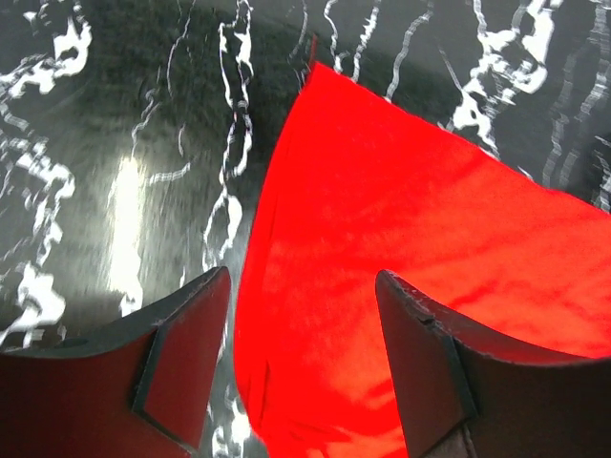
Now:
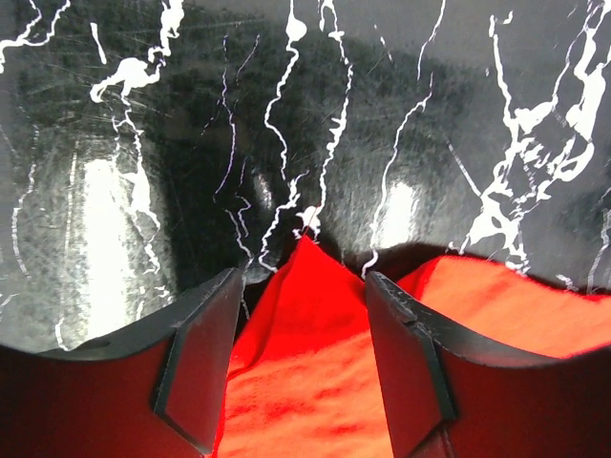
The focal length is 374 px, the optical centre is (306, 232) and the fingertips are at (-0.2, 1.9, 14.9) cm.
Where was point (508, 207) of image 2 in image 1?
[481, 103]
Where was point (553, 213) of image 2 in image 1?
[515, 115]
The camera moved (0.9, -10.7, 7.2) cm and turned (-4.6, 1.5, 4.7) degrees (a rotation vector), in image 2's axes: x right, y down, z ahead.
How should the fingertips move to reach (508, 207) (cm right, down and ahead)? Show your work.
In image 1: (481, 103)
Lens distortion: small
Corrected for the turn = (481, 103) rotated by (4.6, -1.5, -4.7) degrees = (462, 56)
Parallax in y = 56 − 207 = -151 px
Pixels from centre = 56 − 232 = -176 px
Depth = (focal length × move down − pixels from centre × move ahead) / parallax = (374 × (-10.7) − (-176) × 7.2) / (-151) = (-4001.8 − (-1267.2)) / (-151) = -2734.6 / (-151) = 18.1 cm
Right of the camera = (x − centre x) × depth / focal length = (508 − 306) × 18.1 / 374 = 9.8 cm
Down from the camera = (y − centre y) × depth / focal length = (207 − 232) × 18.1 / 374 = -1.2 cm
Offset = (right, down, depth) − fingertips = (9.8, -1.2, 18.1) − (-0.2, 1.9, 14.9) = (10.0, -3.1, 3.2) cm
Is that point where the fingertips would close? no
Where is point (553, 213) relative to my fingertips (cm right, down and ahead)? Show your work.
In image 1: (515, 115)
Lens distortion: small
Corrected for the turn = (515, 115) rotated by (4.6, -1.5, -4.7) degrees = (497, 66)
Parallax in y = 66 − 213 = -147 px
Pixels from centre = 66 − 232 = -166 px
Depth = (focal length × move down − pixels from centre × move ahead) / parallax = (374 × (-10.7) − (-166) × 7.2) / (-147) = (-4001.8 − (-1195.2)) / (-147) = -2806.6 / (-147) = 19.1 cm
Right of the camera ≈ 12.8 cm
Down from the camera ≈ -1.0 cm
Offset = (right, down, depth) − fingertips = (12.8, -1.0, 19.1) − (-0.2, 1.9, 14.9) = (13.0, -2.9, 4.2) cm
Is that point where the fingertips would close? no
